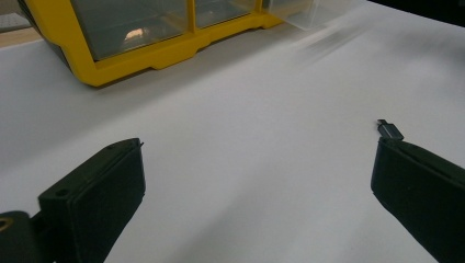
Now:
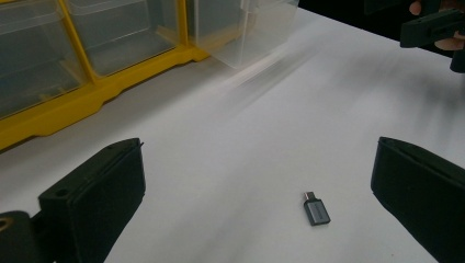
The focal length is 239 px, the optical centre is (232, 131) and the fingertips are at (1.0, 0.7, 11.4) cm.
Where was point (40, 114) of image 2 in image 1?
[155, 50]
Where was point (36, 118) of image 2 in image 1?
[153, 53]
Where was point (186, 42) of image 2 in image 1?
[260, 9]
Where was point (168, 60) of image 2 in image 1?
[246, 22]
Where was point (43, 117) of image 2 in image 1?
[157, 53]
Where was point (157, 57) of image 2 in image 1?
[238, 19]
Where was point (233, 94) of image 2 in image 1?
[299, 54]
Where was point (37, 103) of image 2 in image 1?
[151, 43]
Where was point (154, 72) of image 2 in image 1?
[234, 31]
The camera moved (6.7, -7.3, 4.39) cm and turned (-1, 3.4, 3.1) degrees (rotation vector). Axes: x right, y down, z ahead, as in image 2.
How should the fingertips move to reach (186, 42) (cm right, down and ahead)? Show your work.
Same point in image 1: (260, 9)
Lens distortion: small
Without the rotation = (260, 9) rotated by (1, -3.4, -3.1) degrees = (239, 3)
Shift in x = 239 - 186 = 53 px
Pixels from centre = 239 - 232 = 7 px
Depth = (focal length * move right - pixels from centre * move ahead) / shift = (239 * 6.7 - 7 * 4.39) / 53 = (1601.3 - 30.73) / 53 = 1570.57 / 53 = 29.6 cm
Right of the camera: about -5.7 cm
Down from the camera: about -11.2 cm
From the fingertips = (right, down, depth) - fingertips = (-5.7, -11.2, 29.6) - (1.0, 0.7, 11.4) = (-6.7, -11.9, 18.2) cm
Between the fingers? no
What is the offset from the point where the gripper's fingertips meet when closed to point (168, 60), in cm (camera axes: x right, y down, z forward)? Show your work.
Same point in image 1: (246, 22)
Lens distortion: small
Without the rotation = (246, 22) rotated by (1, -3.4, -3.1) degrees = (226, 17)
Shift in x = 226 - 168 = 58 px
Pixels from centre = 226 - 232 = -6 px
Depth = (focal length * move right - pixels from centre * move ahead) / shift = (239 * 6.7 - (-6) * 4.39) / 58 = (1601.3 - (-26.34)) / 58 = 1627.64 / 58 = 28.1 cm
Right of the camera = (x - centre x) * depth / focal length = (168 - 232) * 28.1 / 239 = -7.5 cm
Down from the camera = (y - centre y) * depth / focal length = (60 - 131) * 28.1 / 239 = -8.3 cm
From the fingertips = (right, down, depth) - fingertips = (-7.5, -8.3, 28.1) - (1.0, 0.7, 11.4) = (-8.5, -9.0, 16.7) cm
Between the fingers? no
